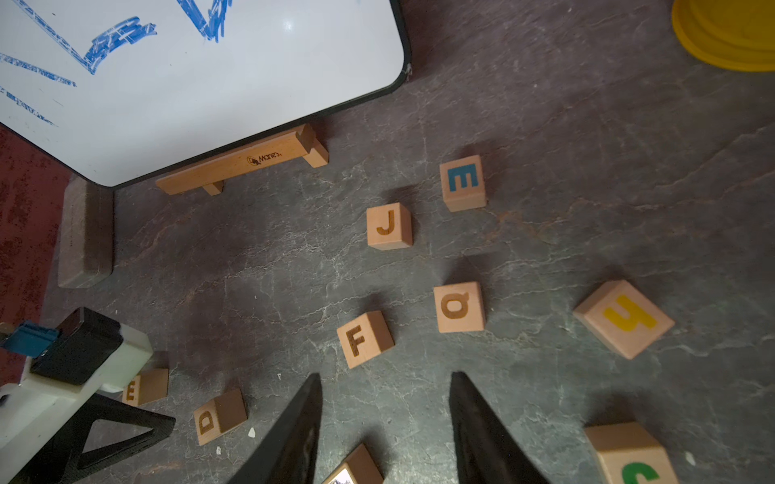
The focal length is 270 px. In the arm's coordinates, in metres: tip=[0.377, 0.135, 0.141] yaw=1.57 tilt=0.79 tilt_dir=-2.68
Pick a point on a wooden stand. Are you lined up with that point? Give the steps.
Wooden stand: pixel (243, 161)
Spot straight below the gripper: (453, 345)
Error right in the image ≈ -0.172 m
Error up in the image ≈ 0.148 m
Image right, in the arm's axes = (cos(yaw), sin(yaw)) = (cos(1.57), sin(1.57)) = (0.001, 1.000)
Image up, in the arm's axes = (-sin(yaw), cos(yaw)) = (-1.000, 0.001)
Move = error right × image right + error up × image up = -0.172 × (0.001, 1.000) + 0.148 × (-1.000, 0.001) = (-0.148, -0.172) m
Goal = tip + move = (0.377, 0.135) + (-0.148, -0.172) = (0.229, -0.037) m
Distance to move = √((-0.148)² + (-0.172)²) = 0.227 m
Lined up (within 0.02 m)? 0.227 ≥ 0.02, so no
